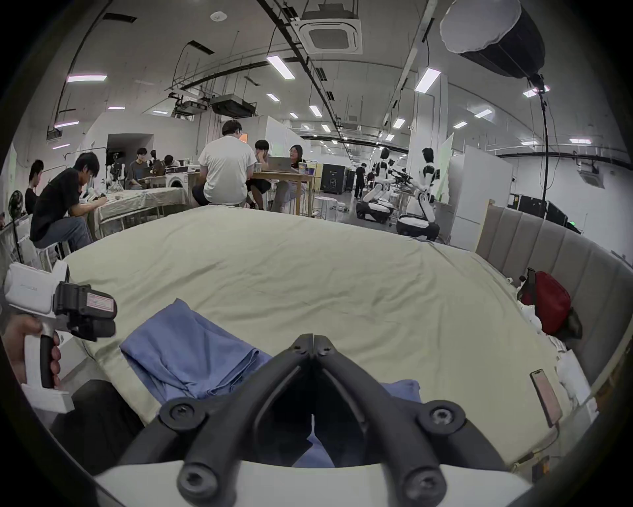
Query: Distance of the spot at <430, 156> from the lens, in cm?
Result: Roughly 234.6 centimetres.
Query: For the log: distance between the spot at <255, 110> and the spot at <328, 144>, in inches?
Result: Roughly 133.9 inches.
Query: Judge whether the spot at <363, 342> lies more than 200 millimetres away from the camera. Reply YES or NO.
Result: YES.
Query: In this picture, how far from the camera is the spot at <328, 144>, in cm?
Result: Roughly 724.9 centimetres.
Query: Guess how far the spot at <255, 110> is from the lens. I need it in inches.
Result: Roughly 222.9 inches.
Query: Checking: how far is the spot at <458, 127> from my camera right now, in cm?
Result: Roughly 439.7 centimetres.
